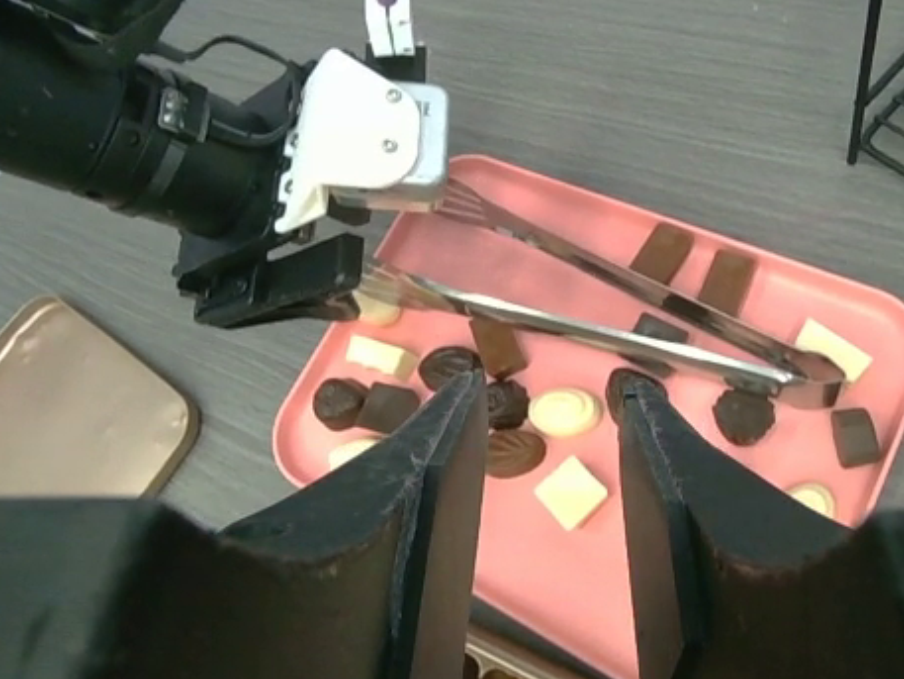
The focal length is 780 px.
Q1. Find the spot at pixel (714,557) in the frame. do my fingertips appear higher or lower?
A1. higher

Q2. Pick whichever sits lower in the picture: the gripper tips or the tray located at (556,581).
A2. the tray located at (556,581)

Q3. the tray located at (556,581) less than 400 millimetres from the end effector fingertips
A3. yes

